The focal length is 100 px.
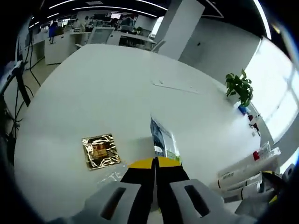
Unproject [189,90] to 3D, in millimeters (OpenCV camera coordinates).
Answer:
(193, -106, 462)

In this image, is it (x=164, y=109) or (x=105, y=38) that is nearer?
(x=164, y=109)

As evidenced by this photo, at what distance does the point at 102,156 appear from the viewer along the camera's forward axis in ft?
0.485

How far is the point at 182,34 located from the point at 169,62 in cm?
225.6

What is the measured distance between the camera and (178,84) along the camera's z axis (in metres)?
0.463

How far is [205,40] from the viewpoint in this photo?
2155 millimetres

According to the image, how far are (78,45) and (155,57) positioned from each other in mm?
1313

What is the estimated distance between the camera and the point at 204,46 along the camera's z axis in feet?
7.401

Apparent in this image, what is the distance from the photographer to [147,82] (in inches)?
14.50

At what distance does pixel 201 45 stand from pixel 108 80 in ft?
11.167

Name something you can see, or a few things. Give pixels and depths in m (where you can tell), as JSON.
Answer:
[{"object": "potted plant", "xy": [239, 86]}, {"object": "gold foil sachet", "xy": [100, 151], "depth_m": 0.151}, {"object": "green-and-silver sachet", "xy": [162, 143]}, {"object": "white counter", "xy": [107, 88], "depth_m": 0.269}]

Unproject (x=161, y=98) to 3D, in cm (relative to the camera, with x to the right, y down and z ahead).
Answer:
(3.2, -4.4, 32.4)

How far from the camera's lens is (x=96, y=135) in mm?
170

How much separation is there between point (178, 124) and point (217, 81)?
1422 mm

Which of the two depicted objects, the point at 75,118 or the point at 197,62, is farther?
the point at 197,62

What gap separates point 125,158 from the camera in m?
0.163

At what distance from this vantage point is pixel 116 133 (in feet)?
0.623

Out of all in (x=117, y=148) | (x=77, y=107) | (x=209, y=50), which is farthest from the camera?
(x=209, y=50)
